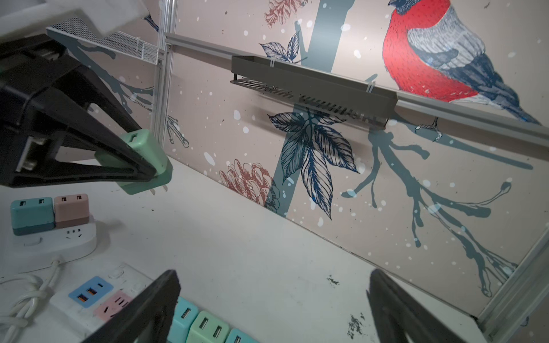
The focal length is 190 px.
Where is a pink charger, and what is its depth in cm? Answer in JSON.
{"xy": [71, 206], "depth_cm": 32.2}
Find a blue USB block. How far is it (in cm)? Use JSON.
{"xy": [186, 312], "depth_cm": 22.8}
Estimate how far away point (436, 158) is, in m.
0.49
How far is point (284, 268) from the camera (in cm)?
43.2
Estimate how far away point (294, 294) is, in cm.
37.9
